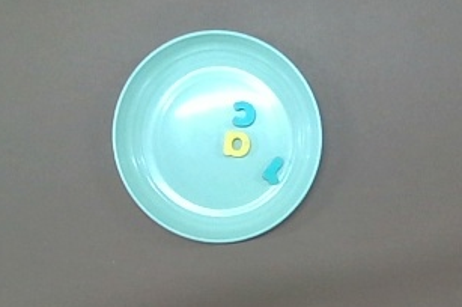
Side to side, the width of the plate at pixel (215, 139) is about 197 mm.
